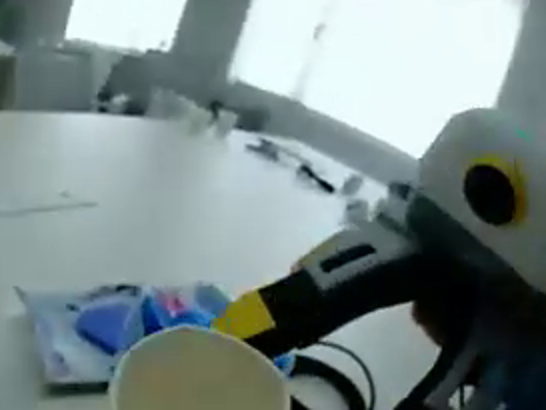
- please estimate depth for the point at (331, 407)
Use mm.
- 363 mm
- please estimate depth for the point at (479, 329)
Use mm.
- 151 mm
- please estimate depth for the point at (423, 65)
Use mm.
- 2397 mm
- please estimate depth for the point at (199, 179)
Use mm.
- 888 mm
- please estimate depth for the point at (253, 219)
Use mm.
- 772 mm
